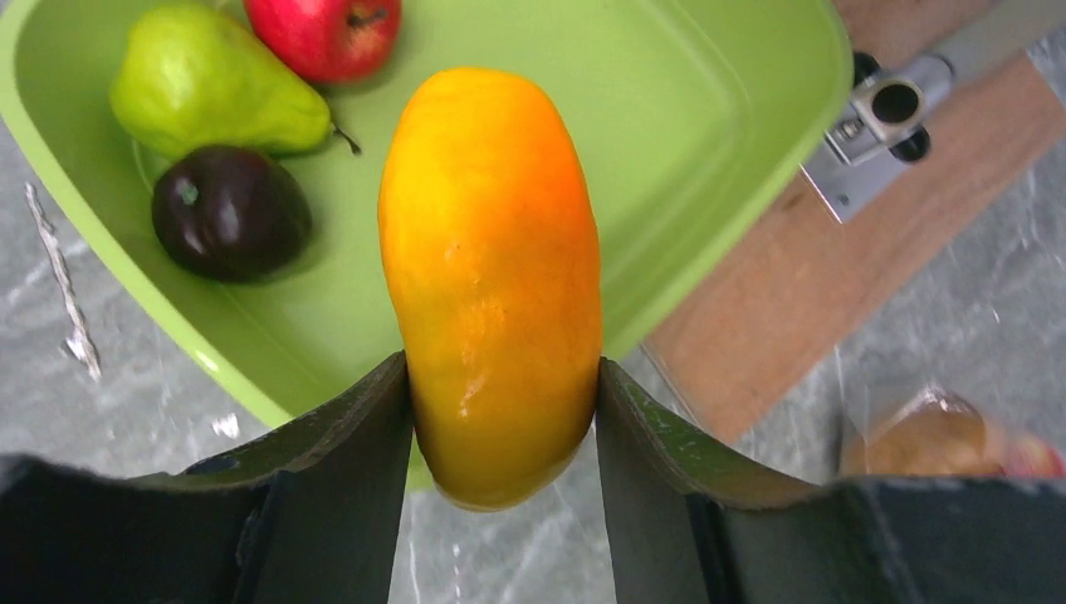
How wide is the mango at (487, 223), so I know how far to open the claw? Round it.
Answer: 5 cm.
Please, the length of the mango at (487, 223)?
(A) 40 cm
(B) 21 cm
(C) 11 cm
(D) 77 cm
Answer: C
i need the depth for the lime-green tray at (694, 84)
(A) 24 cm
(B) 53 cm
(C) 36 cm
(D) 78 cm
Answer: C
